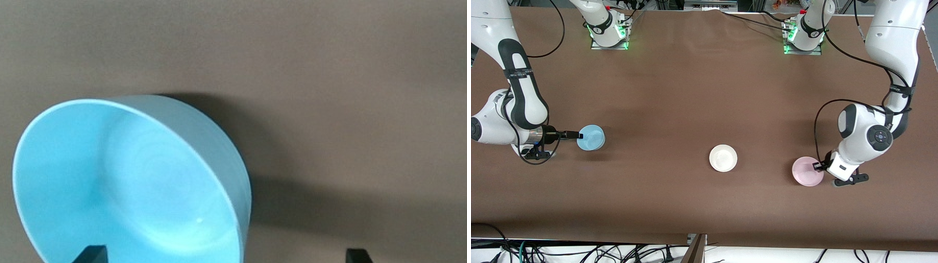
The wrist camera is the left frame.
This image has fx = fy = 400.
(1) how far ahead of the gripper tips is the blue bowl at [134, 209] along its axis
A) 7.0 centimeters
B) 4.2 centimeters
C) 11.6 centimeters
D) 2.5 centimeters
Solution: A) 7.0 centimeters
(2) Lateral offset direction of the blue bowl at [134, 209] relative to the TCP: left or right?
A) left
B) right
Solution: A) left
